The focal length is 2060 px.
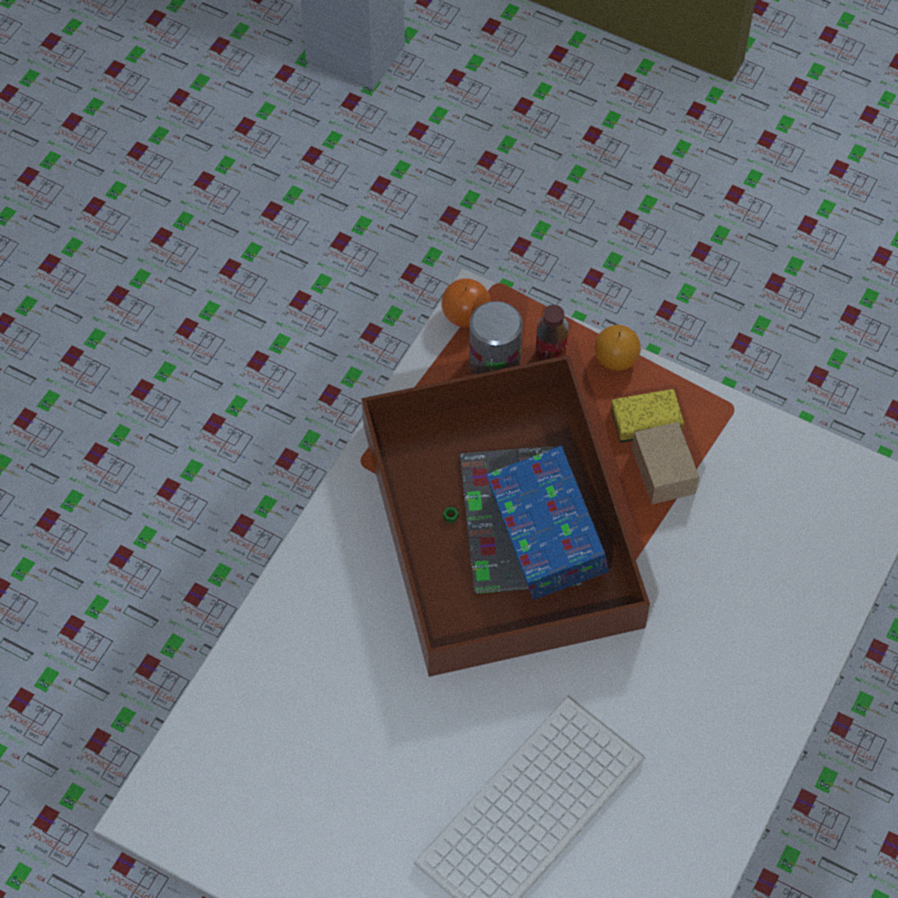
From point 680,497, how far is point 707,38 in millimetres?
1750

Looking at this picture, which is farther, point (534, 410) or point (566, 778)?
point (534, 410)

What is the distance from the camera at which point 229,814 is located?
263.9 cm

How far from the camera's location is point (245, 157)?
430.7 cm

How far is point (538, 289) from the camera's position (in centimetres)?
413.9

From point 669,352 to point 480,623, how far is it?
1.417 meters

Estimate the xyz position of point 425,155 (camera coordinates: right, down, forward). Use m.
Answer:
(-0.050, -0.614, 4.309)

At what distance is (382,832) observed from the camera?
262.6 cm

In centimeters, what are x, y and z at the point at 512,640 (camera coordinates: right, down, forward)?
(8.3, 25.1, 269.9)

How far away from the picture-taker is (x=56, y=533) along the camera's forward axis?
3.860 metres

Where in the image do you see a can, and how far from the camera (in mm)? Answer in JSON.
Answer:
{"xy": [495, 338], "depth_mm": 2872}

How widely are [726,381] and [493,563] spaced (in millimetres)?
1347

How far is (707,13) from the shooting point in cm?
427.4

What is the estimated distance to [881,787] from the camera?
360.8cm

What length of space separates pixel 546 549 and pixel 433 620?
18.3 cm

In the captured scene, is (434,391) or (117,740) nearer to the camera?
(434,391)

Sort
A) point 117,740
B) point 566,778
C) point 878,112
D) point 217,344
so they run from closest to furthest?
point 566,778 → point 117,740 → point 217,344 → point 878,112

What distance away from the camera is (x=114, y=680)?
12.174ft

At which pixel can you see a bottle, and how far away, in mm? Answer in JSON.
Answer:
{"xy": [551, 334], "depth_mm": 2905}
